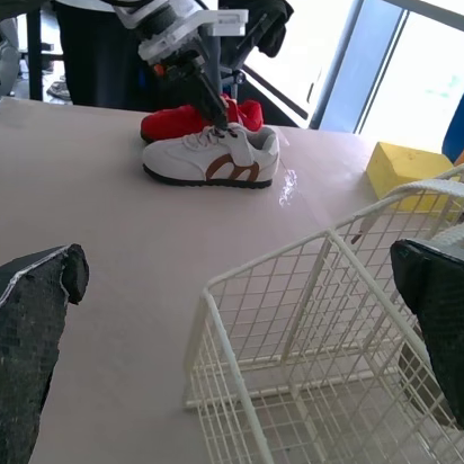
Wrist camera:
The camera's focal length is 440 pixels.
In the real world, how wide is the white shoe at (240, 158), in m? I'd put it at 0.065 m.
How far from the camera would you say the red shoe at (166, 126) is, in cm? Roughly 56.4 cm from the viewpoint.
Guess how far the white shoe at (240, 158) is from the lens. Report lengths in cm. Close to 50.4 cm.
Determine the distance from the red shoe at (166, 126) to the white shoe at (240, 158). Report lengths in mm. About 117 mm.
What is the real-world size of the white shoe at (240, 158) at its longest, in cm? About 15.8 cm.
